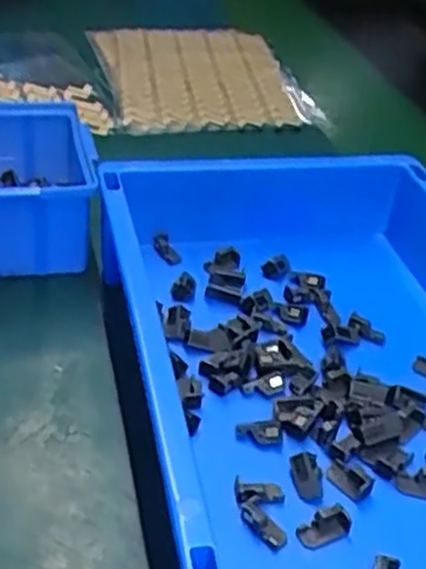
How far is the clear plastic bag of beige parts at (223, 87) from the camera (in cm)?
73.9
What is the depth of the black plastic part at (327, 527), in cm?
32.4
